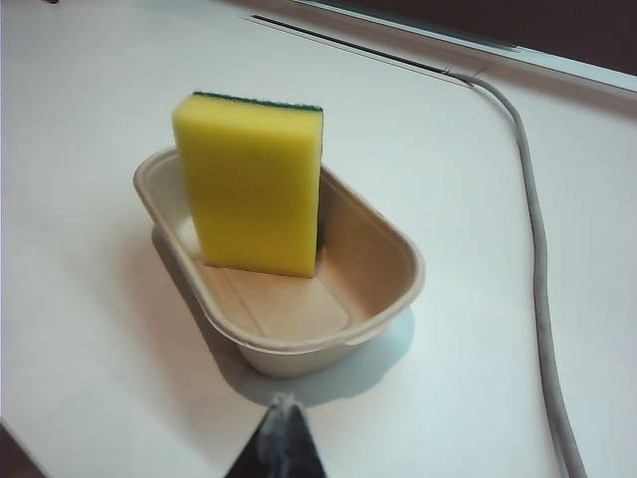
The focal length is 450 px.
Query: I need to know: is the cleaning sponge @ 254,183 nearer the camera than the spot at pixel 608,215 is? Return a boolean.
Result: true
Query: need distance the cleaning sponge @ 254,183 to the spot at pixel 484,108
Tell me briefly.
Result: That's roughly 37.2 centimeters.
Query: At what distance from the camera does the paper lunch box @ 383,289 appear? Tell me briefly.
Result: Estimated at 25.6 centimeters.
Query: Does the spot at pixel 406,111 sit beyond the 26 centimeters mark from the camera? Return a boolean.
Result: true
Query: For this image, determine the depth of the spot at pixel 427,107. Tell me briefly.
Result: About 50.1 centimeters.
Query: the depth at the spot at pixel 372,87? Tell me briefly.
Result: I'd estimate 53.8 centimeters.
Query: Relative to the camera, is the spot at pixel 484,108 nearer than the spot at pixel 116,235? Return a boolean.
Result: false
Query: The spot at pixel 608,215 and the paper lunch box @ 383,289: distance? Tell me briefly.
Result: About 22.3 centimeters.
